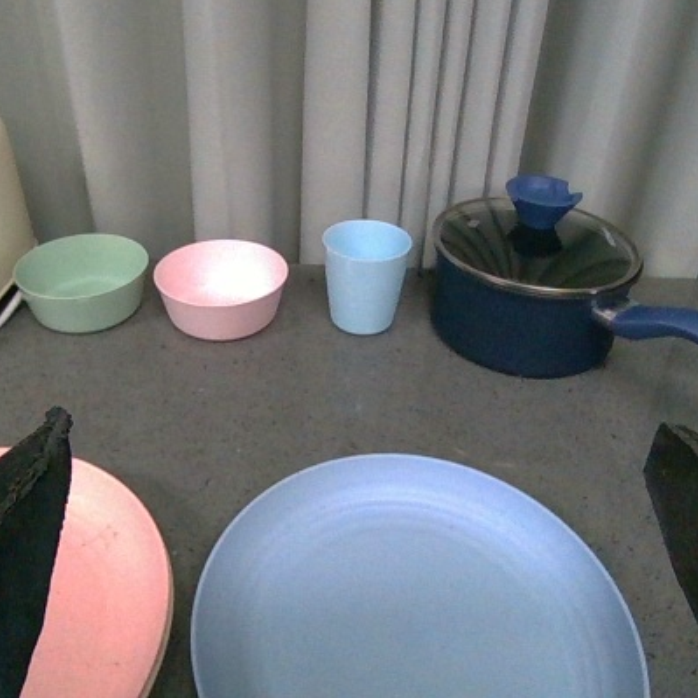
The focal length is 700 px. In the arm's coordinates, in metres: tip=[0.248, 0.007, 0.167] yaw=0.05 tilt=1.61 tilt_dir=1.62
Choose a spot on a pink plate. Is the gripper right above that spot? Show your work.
Pink plate: pixel (104, 641)
Where the gripper would land: below the image
Gap right in the image ≈ -0.115 m
Gap up in the image ≈ 0.151 m
Image right, in the arm's axes = (cos(yaw), sin(yaw)) = (cos(0.05), sin(0.05)) = (0.999, 0.050)
Image up, in the arm's axes = (-sin(yaw), cos(yaw)) = (-0.050, 0.999)
Move = gap right · image right + gap up · image up = -0.115 · (0.999, 0.050) + 0.151 · (-0.050, 0.999) = (-0.122, 0.145) m
Target = tip + move = (0.248, 0.007) + (-0.122, 0.145) = (0.126, 0.152) m
Distance to move = √((-0.122)² + 0.145²) = 0.189 m
Lined up (within 0.02 m)? 0.189 ≥ 0.02, so no
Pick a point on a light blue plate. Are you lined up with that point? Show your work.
Light blue plate: pixel (387, 574)
Where the gripper would land: below the image
Gap right in the image ≈ 0.036 m
Gap up in the image ≈ 0.199 m
Image right, in the arm's axes = (cos(yaw), sin(yaw)) = (cos(0.05), sin(0.05)) = (0.999, 0.050)
Image up, in the arm's axes = (-sin(yaw), cos(yaw)) = (-0.050, 0.999)
Move = gap right · image right + gap up · image up = 0.036 · (0.999, 0.050) + 0.199 · (-0.050, 0.999) = (0.026, 0.201) m
Target = tip + move = (0.248, 0.007) + (0.026, 0.201) = (0.274, 0.208) m
Distance to move = √(0.026² + 0.201²) = 0.203 m
Lined up (within 0.02 m)? 0.203 ≥ 0.02, so no
